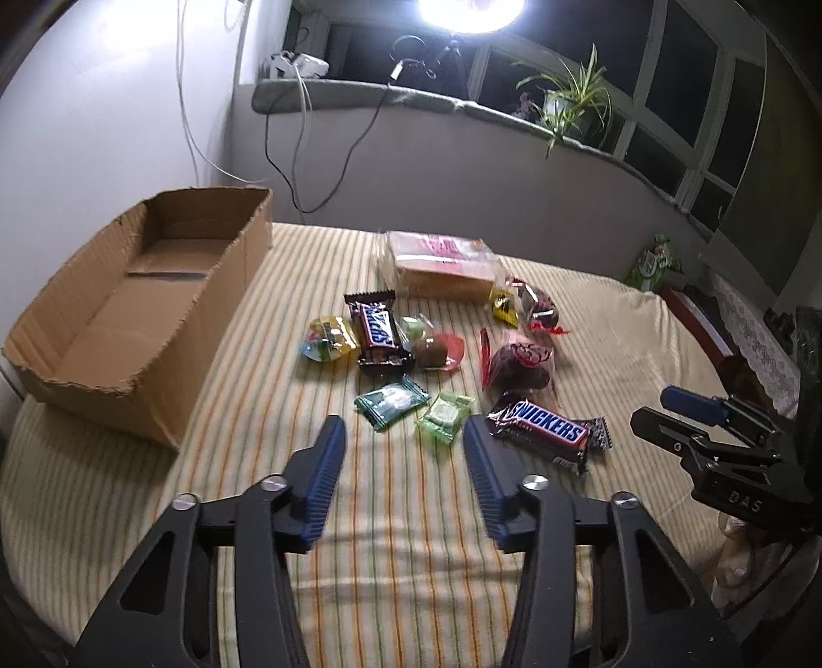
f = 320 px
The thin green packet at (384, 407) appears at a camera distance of 194 millimeters.
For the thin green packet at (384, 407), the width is 22 millimeters.
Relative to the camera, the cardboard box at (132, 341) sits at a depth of 179 millimeters.
